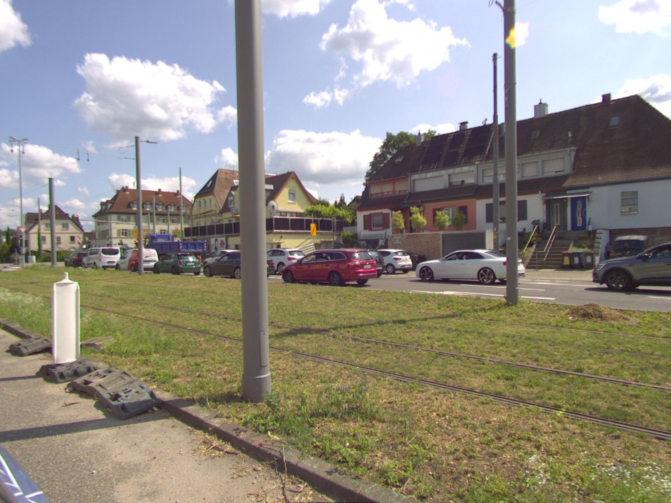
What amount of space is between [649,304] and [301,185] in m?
41.3

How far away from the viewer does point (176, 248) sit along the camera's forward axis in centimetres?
3472

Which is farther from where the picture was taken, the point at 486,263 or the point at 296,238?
the point at 296,238

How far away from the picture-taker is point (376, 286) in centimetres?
1709

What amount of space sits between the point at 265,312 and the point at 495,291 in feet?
26.2

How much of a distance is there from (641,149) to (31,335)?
101ft

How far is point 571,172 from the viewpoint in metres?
27.2

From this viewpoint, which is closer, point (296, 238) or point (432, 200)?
point (432, 200)

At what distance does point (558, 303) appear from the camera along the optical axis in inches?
445

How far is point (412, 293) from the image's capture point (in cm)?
1311

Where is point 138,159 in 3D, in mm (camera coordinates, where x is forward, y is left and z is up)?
(26433, 12526, 5686)

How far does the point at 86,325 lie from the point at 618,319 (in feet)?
35.5

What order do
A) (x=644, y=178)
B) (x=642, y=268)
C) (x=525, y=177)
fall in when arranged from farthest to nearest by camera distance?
(x=525, y=177) > (x=644, y=178) > (x=642, y=268)

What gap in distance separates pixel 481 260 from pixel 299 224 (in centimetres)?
2503

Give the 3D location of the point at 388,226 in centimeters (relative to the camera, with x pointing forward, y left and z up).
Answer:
(3622, -463, 205)

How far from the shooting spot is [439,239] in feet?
89.0

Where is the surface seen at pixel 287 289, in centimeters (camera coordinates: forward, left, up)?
(1625, 186, -141)

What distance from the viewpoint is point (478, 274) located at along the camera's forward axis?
1673 centimetres

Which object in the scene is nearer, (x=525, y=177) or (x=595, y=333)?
(x=595, y=333)

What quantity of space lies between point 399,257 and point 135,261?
19.4 m

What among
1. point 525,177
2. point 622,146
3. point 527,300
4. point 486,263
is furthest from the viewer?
point 525,177

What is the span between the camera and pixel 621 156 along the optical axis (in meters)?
25.8

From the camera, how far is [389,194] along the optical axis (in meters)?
36.9
